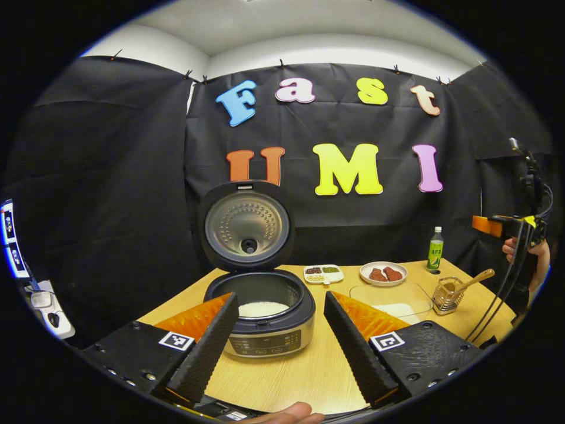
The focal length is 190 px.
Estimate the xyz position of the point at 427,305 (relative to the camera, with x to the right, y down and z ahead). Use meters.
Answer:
(0.406, 0.300, 0.343)

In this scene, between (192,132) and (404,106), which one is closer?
(404,106)

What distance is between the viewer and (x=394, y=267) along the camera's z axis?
648 millimetres

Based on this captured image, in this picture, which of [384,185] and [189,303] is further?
[384,185]

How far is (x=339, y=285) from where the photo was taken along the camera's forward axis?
59.5 cm

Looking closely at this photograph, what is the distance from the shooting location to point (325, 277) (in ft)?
2.164

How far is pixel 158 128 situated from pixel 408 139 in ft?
4.377

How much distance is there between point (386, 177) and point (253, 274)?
30.65 inches

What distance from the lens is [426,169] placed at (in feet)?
2.369

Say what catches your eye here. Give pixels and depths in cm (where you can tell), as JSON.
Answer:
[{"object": "rice cooker", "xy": [266, 321], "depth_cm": 24.2}, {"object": "table", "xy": [301, 371]}]

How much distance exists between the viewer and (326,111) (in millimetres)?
821

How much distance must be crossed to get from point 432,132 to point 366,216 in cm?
68.8

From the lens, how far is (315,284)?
2.042ft

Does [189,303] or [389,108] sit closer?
[189,303]

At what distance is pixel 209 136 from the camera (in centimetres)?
93.6

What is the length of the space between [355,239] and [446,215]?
52.7 cm

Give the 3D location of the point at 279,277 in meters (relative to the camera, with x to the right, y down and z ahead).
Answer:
(-0.007, 0.170, 0.410)

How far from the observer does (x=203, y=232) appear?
0.398 metres
